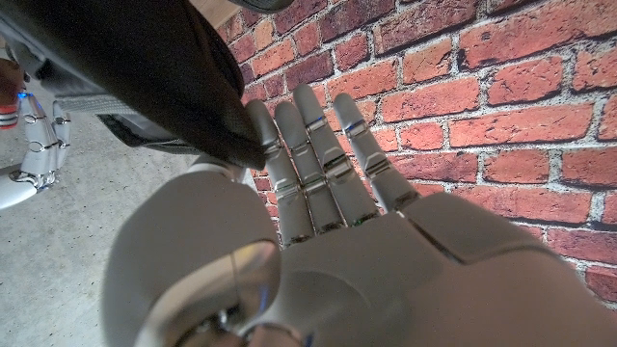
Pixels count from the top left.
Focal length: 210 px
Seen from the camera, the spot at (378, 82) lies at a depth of 50 cm.
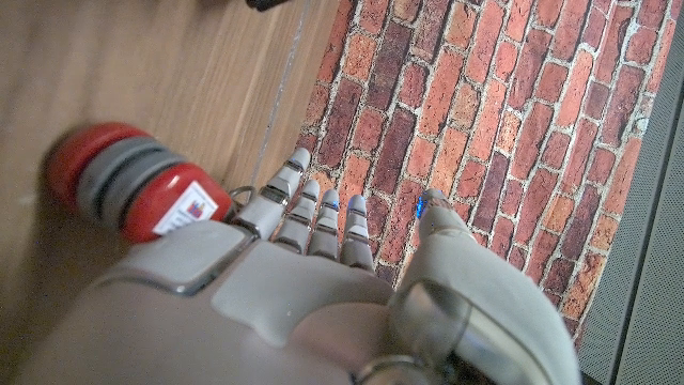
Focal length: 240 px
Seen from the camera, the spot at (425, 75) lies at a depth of 56 cm.
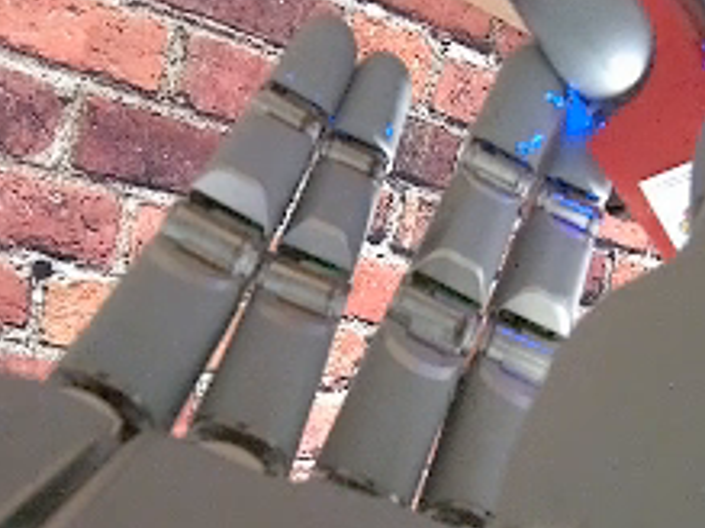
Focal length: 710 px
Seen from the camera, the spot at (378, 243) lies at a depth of 72 cm.
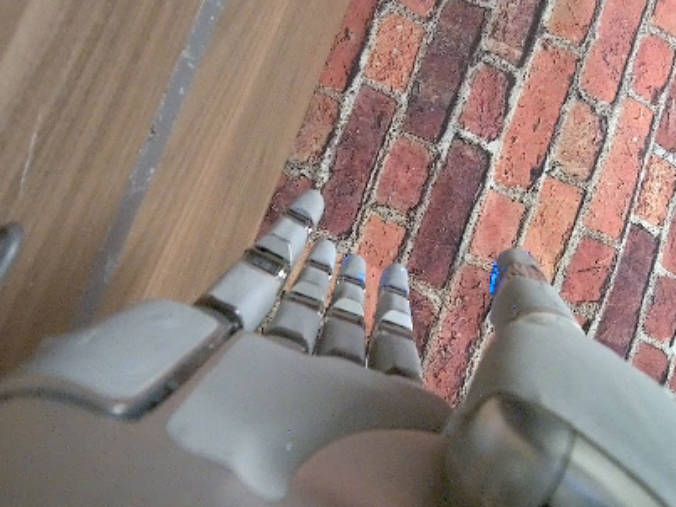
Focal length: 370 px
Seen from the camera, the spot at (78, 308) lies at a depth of 21 cm.
